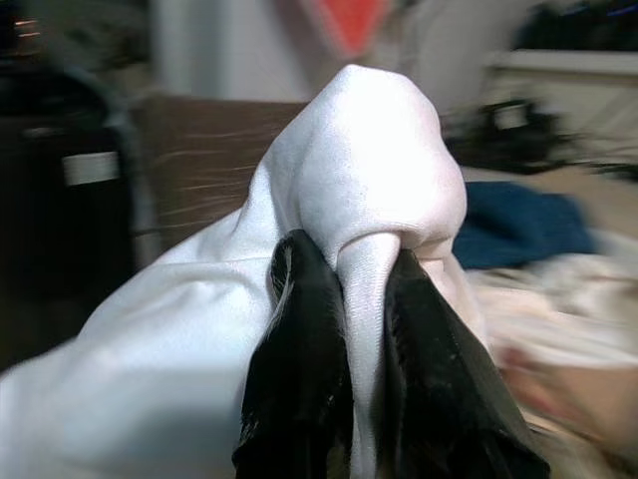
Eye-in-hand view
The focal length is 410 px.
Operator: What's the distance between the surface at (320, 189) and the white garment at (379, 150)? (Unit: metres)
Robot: 0.016
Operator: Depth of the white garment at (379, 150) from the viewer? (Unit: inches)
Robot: 3.6
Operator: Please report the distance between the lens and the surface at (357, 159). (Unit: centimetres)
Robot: 8.9
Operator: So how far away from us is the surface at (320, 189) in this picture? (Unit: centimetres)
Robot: 8.9
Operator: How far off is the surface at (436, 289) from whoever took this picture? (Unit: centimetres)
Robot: 6.9
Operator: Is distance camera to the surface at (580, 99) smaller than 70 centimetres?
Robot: no
